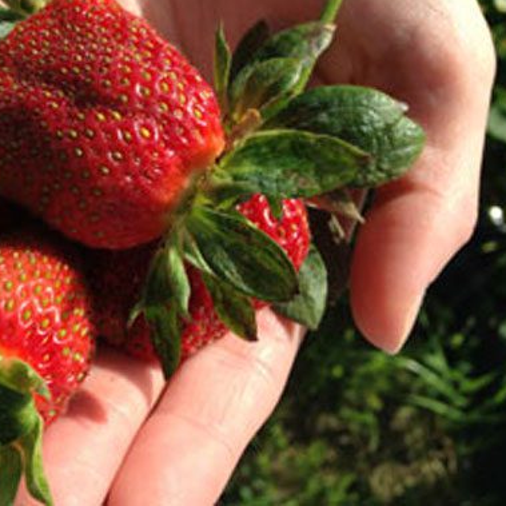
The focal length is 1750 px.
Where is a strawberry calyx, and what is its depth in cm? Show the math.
Location: (278, 171)
Edge pixels: (166, 371), (331, 24)
Size in the image = sqrt((331 - 166)^2 + (371 - 24)^2) = 384 px
Actual size ≈ 6.2 cm
Depth = focal length * actual size / size in the image = 1750 * 6.2 / 384 = 28.3 cm
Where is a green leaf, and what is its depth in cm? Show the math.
Location: (358, 127)
Edge pixels: (293, 99), (418, 154)
Size in the image = sqrt((418 - 293)^2 + (154 - 99)^2) = 137 px
Actual size ≈ 2.2 cm
Depth = focal length * actual size / size in the image = 1750 * 2.2 / 137 = 28.1 cm
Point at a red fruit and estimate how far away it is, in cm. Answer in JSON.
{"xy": [91, 122], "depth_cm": 28.7}
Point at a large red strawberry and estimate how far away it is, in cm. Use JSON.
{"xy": [164, 136], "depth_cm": 28.2}
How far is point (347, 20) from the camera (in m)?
0.33
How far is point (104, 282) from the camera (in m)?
0.30
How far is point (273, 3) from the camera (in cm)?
34.5
